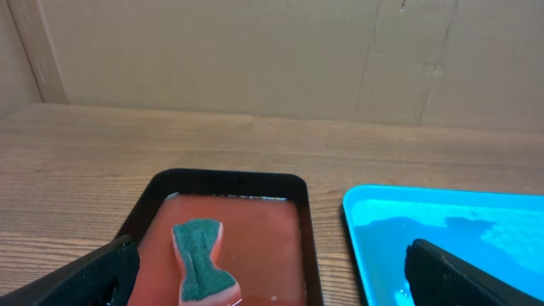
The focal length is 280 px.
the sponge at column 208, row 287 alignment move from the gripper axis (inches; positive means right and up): -2.1, -5.0
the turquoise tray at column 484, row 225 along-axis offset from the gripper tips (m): 0.198
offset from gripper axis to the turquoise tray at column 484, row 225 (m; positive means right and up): 0.266, -0.160
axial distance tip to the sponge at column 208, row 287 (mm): 84
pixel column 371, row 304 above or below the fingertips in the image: below
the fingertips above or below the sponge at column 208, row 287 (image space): above
